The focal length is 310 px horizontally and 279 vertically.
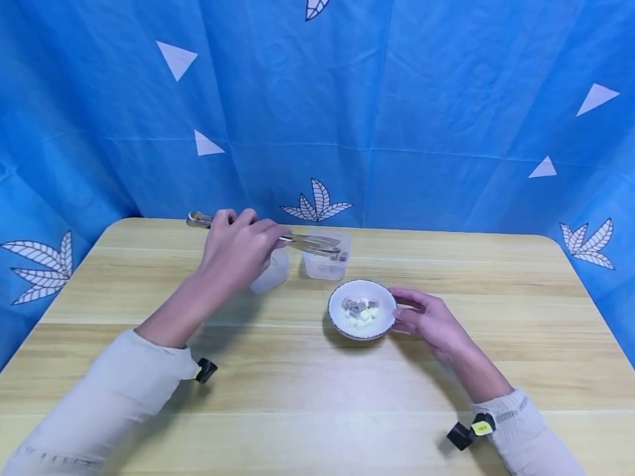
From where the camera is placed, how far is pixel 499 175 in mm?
568

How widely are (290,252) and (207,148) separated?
26.1cm

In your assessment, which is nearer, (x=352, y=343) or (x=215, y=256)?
(x=215, y=256)

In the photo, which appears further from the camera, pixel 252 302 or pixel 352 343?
pixel 252 302

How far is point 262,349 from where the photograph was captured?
1.702ft

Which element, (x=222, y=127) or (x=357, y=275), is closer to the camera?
(x=222, y=127)

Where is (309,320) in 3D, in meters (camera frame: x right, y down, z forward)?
(-0.013, 0.163, 0.559)

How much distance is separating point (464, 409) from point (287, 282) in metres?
0.380

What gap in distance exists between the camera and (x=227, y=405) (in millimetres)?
462

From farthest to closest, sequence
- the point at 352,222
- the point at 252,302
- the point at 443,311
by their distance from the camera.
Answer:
the point at 352,222 → the point at 252,302 → the point at 443,311

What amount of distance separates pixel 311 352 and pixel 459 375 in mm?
231

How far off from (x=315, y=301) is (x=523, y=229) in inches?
20.03

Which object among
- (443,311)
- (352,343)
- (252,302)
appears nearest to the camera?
(443,311)

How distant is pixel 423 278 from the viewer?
2.001 feet

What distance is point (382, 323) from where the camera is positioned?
0.506m

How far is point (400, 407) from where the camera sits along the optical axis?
44.9cm

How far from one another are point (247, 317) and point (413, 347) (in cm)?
29.4

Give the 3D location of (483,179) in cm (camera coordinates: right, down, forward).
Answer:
(32.5, -12.8, 57.7)

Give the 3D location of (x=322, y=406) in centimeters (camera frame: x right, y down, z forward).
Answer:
(0.8, 27.0, 45.2)

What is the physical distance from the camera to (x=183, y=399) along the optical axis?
0.477 meters

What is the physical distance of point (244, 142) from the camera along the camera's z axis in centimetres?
56.0

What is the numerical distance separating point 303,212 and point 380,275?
0.223m

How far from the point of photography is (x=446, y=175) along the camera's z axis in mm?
580
